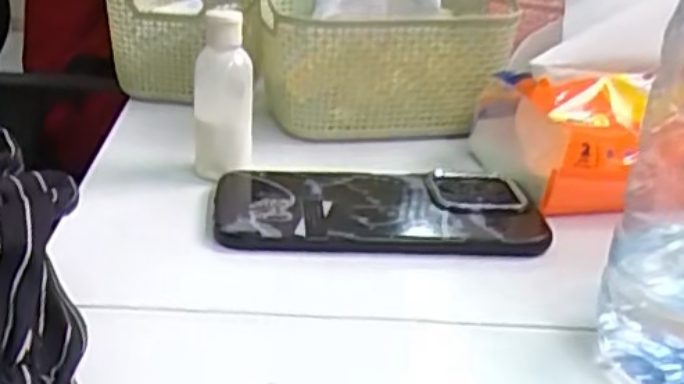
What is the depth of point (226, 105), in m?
0.461
